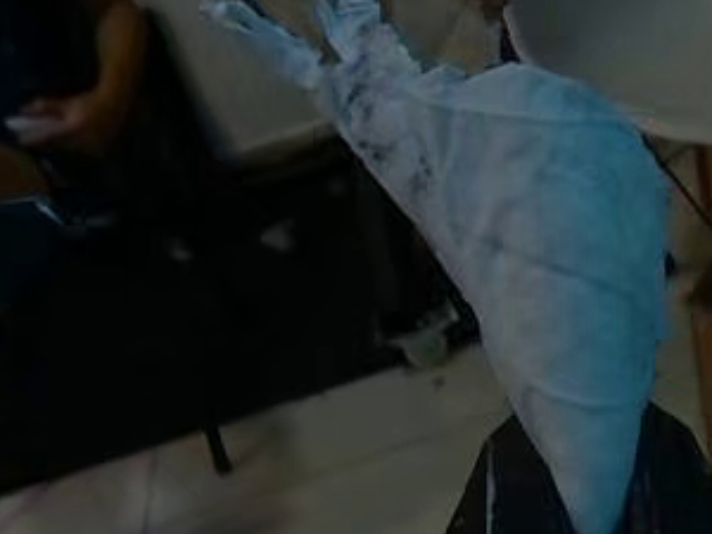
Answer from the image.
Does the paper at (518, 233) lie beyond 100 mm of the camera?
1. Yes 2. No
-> 2. No
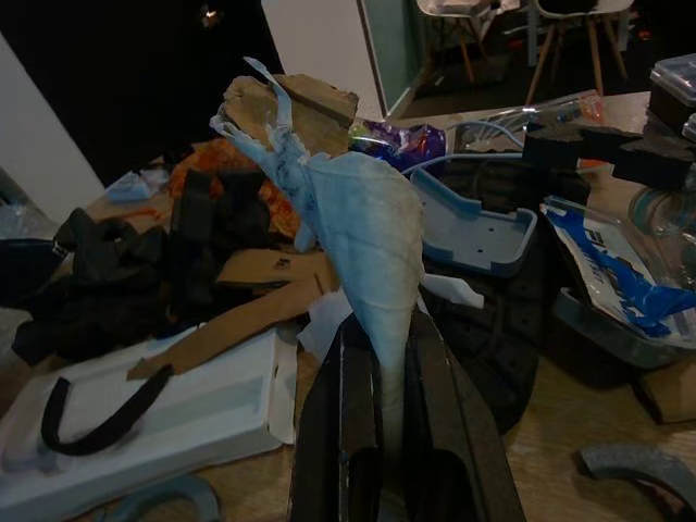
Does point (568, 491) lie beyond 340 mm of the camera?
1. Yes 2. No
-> 2. No
